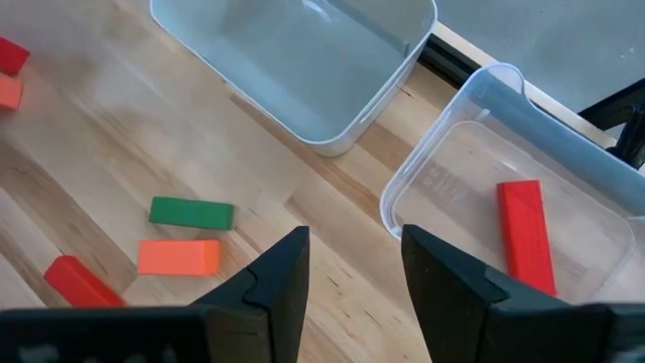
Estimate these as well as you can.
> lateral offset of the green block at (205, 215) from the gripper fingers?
Should be 122 millimetres to the left.
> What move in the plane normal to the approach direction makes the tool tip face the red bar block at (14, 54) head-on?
Move 347 millimetres to the left and 62 millimetres up to align with the red bar block at (14, 54).
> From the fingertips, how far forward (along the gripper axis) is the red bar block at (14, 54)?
I'd say 278 millimetres.
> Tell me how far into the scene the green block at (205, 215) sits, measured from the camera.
It's 296 millimetres away.
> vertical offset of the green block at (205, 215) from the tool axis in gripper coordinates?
For the arm to point straight at the green block at (205, 215), its up/down shift in the gripper's frame is 76 millimetres down.
